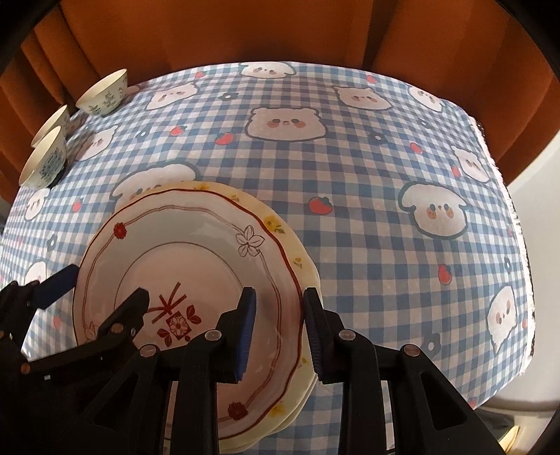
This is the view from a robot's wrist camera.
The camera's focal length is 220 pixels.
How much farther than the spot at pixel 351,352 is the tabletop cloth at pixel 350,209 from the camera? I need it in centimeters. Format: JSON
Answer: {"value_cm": 13.3}
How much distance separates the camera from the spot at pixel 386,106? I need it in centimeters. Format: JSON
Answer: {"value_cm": 27.9}
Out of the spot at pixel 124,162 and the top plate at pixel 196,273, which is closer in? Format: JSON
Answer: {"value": "top plate at pixel 196,273"}
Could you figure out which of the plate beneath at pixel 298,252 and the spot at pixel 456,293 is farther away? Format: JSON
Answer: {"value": "spot at pixel 456,293"}
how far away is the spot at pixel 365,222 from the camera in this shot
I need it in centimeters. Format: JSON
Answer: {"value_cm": 19.3}
